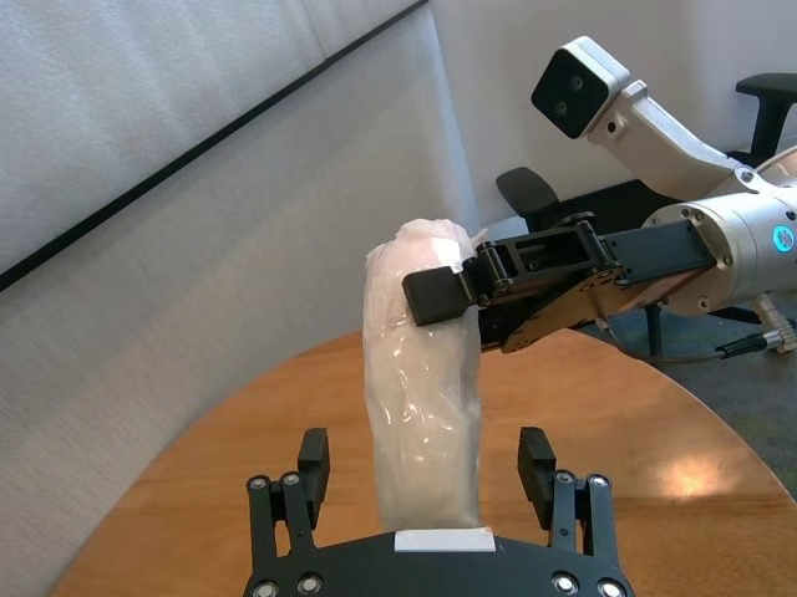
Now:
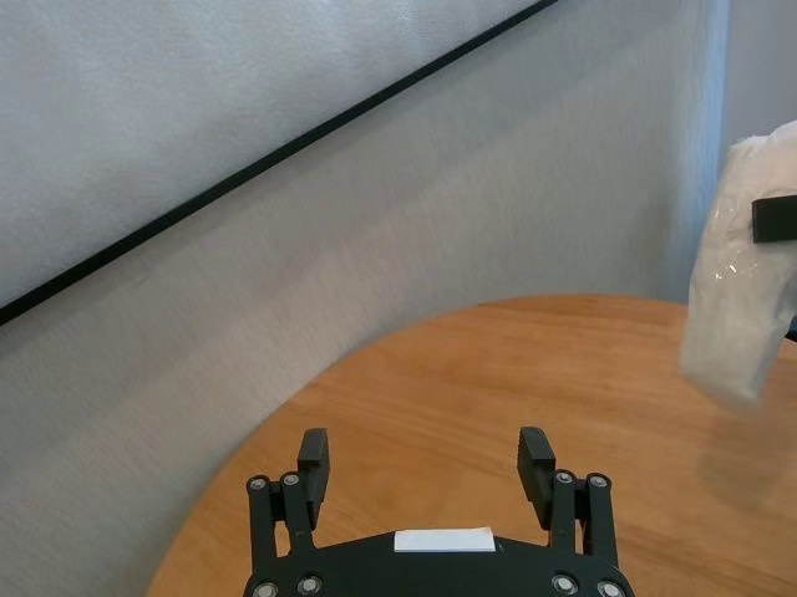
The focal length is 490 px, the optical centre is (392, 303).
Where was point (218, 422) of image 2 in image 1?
[25, 559]
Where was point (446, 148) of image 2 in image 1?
[234, 219]
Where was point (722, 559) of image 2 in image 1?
[520, 502]
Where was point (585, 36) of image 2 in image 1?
[340, 109]
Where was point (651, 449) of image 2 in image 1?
hidden
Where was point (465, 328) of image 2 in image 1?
[286, 381]
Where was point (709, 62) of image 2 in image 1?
[446, 122]
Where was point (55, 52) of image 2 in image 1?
out of view
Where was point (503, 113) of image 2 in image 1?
[282, 181]
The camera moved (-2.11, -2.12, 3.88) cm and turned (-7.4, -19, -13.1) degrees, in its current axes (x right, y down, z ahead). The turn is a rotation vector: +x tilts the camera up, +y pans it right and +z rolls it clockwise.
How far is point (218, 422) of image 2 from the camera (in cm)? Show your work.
Match in image 1: (25, 559)
Lens distortion: small
With the camera's turn undone = (25, 559) rotated by (7.4, 19, 13.1) degrees = (213, 395)
Shift in y = 395 - 422 = -27 px
Pixels from centre = 395 - 303 = 92 px
Depth = (focal length * move down - pixels from centre * move ahead) / shift = (490 * (-2.12) - 92 * 3.88) / (-27) = (-1038.8 - 356.96) / (-27) = -1395.76 / (-27) = 51.7 cm
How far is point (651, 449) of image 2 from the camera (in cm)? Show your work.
Match in image 1: hidden, so can't triangulate
Depth by eye: about 35.9 cm
